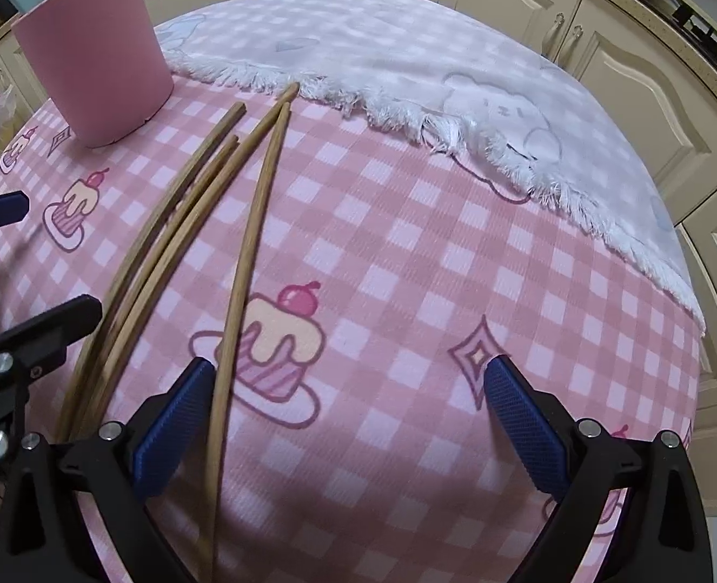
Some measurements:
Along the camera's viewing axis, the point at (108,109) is 13 centimeters out.
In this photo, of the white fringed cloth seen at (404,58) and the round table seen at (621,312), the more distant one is the white fringed cloth.
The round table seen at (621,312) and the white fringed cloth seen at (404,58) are 20 centimeters apart.
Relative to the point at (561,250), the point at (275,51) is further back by 4 centimeters.
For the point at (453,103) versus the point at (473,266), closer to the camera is the point at (473,266).
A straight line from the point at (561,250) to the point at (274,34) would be 24 centimeters long.
